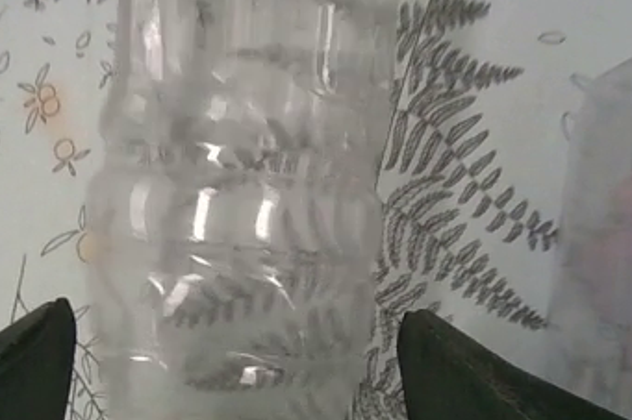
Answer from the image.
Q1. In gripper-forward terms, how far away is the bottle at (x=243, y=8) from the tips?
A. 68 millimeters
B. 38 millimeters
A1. A

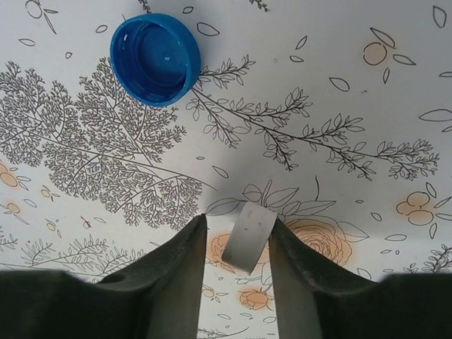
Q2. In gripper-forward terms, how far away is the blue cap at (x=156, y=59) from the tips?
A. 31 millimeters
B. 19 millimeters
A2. A

